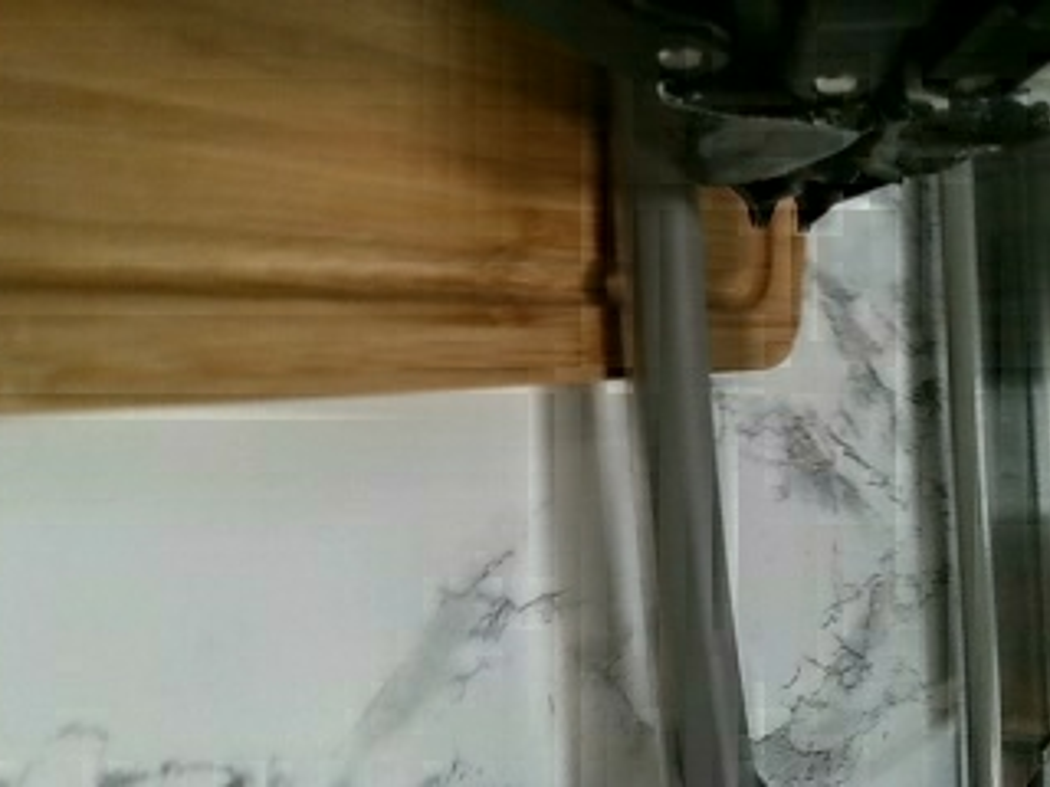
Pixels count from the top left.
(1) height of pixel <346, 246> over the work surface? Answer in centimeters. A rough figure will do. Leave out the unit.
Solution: 2
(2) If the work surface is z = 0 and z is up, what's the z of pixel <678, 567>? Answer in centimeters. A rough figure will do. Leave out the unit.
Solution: 4
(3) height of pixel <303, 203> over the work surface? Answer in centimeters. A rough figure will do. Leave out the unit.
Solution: 2
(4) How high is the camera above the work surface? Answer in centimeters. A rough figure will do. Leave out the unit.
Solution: 15
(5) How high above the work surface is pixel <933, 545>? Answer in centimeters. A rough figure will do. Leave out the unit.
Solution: 0
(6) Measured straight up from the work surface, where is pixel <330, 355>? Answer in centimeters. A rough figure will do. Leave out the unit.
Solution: 2
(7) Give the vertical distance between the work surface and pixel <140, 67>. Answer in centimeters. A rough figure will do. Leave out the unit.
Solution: 2
